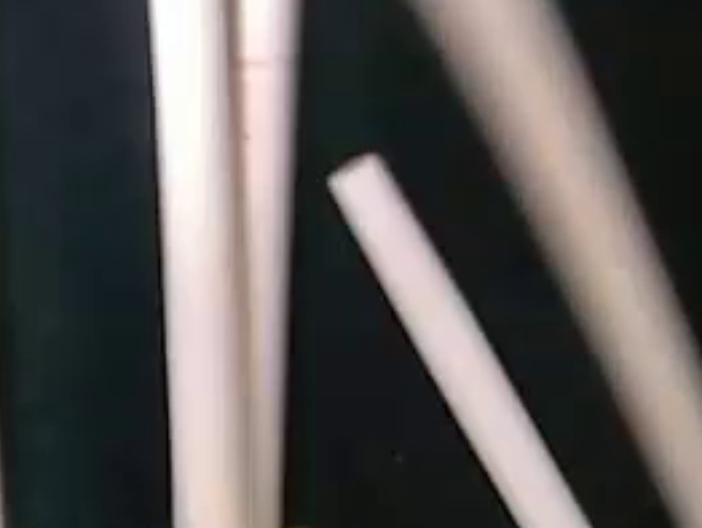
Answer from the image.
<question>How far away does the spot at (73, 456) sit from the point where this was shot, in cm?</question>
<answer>10.9 centimetres</answer>
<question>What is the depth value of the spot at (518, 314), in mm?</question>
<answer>102 millimetres</answer>
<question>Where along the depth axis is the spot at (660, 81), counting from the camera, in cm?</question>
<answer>9.6 centimetres</answer>
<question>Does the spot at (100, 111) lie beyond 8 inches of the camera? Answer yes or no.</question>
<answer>no</answer>
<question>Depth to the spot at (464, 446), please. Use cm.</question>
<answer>10.7 centimetres</answer>
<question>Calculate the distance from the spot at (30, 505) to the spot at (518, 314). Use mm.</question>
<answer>48 millimetres</answer>
